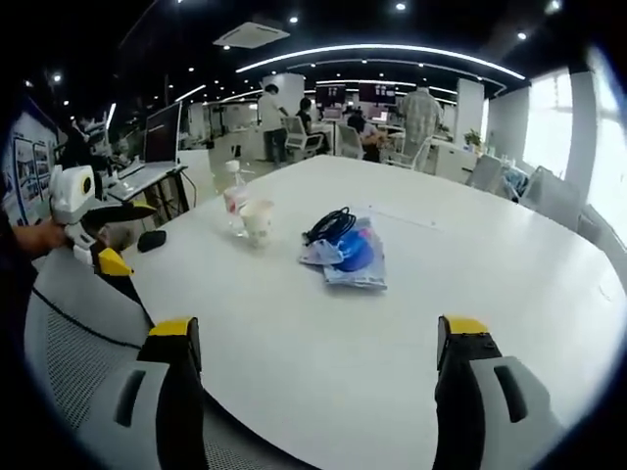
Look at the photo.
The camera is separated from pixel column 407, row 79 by 406.9 cm.
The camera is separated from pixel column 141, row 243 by 40.9 cm.
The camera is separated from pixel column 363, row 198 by 66.6 cm.
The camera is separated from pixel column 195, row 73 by 332.6 cm.
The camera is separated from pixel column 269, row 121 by 322.7 cm.
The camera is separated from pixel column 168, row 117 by 54.1 cm.
